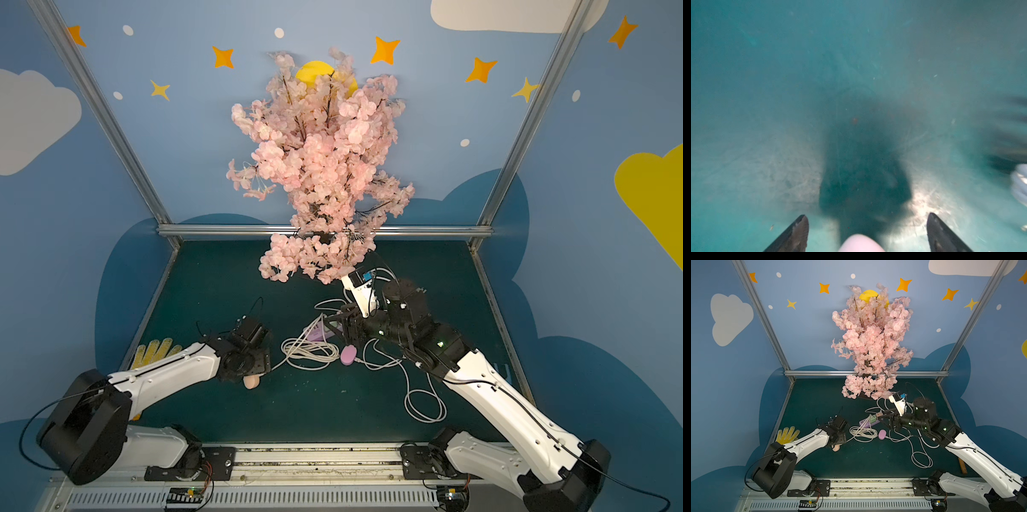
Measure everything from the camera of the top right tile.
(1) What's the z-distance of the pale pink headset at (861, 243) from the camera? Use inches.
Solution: 4.1 in
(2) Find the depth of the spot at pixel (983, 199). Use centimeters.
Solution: 10.2 cm
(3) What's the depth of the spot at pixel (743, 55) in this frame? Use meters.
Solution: 0.106 m
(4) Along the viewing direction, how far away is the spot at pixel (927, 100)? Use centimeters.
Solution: 10.1 cm
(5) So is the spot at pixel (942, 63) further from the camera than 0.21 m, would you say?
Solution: no
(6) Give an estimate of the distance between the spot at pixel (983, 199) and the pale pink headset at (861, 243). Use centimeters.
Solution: 10.1 cm
